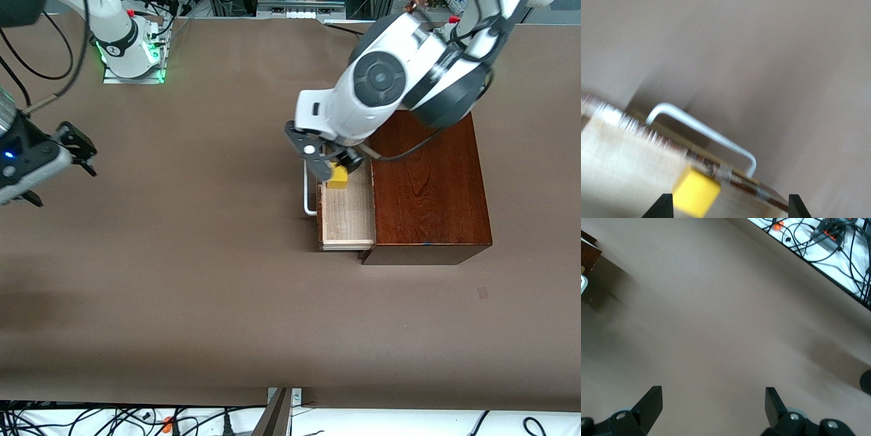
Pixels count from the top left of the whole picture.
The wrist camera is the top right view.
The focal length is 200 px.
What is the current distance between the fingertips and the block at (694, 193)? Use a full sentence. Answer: The straight-line distance between the gripper tips and the block at (694, 193) is 4.8 in.
